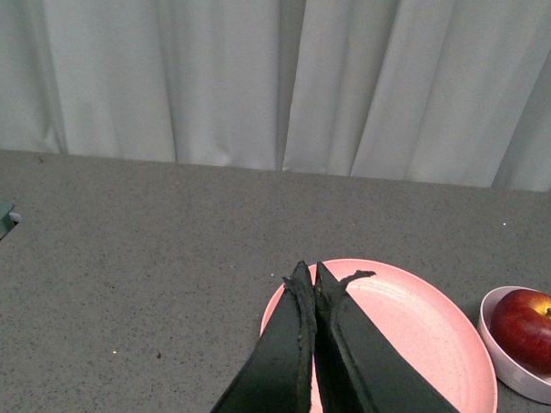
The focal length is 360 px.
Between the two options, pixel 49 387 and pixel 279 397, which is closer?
pixel 279 397

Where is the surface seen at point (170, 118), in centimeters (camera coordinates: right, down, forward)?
(-18.2, -15.3, 63.0)

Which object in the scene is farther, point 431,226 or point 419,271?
point 431,226

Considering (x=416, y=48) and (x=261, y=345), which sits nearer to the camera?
(x=261, y=345)

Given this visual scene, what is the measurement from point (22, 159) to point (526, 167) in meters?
0.925

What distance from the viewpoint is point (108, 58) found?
0.566 metres

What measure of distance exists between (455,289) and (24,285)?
0.533m

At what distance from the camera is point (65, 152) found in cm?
67.8

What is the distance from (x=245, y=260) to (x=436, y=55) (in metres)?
0.413

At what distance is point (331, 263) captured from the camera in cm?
44.4

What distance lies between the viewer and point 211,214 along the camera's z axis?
554 mm

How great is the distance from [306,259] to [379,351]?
1.397 ft

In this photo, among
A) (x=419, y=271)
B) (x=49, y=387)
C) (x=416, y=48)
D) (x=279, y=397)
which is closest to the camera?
(x=279, y=397)

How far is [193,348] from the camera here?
372 mm

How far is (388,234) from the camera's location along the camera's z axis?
1.797 ft

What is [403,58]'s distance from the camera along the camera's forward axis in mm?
541

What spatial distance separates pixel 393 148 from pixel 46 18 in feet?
1.919

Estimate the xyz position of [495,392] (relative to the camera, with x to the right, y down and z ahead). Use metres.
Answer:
(0.199, 0.168, 0.327)

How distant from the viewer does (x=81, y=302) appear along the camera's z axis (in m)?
0.409

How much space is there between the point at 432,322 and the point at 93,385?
35.6cm

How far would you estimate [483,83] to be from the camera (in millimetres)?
573

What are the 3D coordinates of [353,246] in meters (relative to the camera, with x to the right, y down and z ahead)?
(0.111, 0.057, 0.519)

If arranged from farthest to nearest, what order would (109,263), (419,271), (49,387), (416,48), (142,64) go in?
(142,64) → (416,48) → (419,271) → (109,263) → (49,387)
